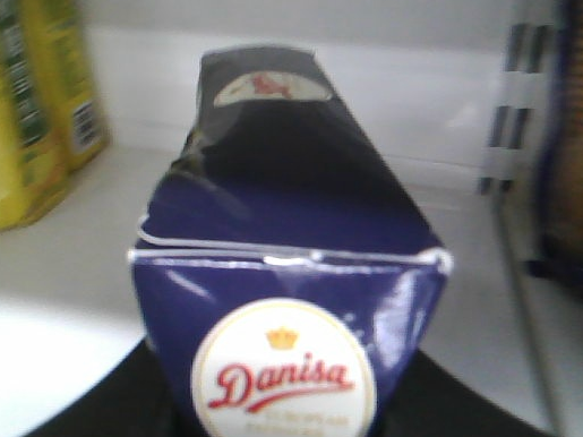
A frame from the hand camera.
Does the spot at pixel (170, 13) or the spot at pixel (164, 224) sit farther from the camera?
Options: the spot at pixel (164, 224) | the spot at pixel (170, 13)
the spot at pixel (170, 13)
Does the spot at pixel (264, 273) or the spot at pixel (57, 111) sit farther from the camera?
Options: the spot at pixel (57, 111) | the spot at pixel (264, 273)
the spot at pixel (57, 111)
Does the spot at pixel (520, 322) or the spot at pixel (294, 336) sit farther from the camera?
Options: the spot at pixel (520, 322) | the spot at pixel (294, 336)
the spot at pixel (520, 322)
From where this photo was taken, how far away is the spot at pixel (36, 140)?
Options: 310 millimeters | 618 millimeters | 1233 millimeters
310 millimeters
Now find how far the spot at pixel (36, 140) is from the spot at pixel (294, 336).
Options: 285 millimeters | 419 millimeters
285 millimeters
